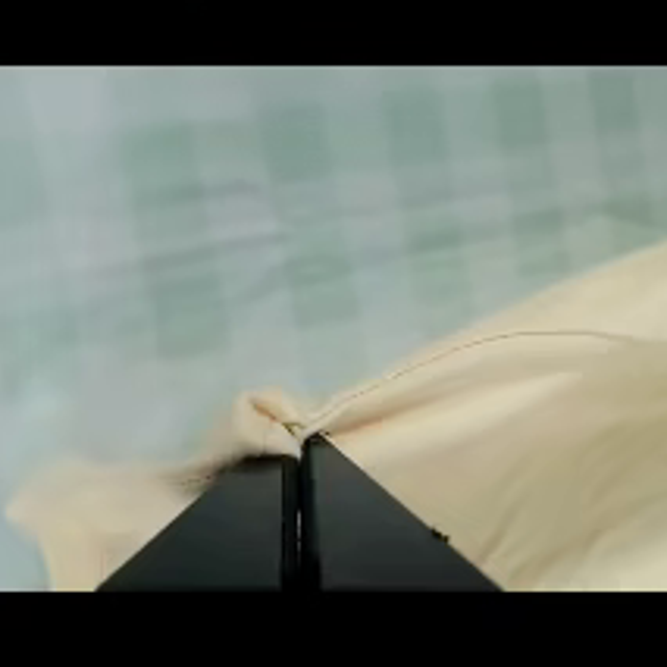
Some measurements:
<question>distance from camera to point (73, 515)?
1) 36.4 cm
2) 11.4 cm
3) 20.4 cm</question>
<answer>1</answer>
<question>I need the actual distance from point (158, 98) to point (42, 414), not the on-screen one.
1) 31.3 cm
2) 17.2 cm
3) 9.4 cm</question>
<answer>2</answer>
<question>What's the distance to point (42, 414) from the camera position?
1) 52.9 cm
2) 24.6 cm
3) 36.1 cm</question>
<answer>3</answer>
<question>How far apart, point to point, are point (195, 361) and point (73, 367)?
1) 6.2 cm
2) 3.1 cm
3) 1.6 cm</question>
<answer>1</answer>
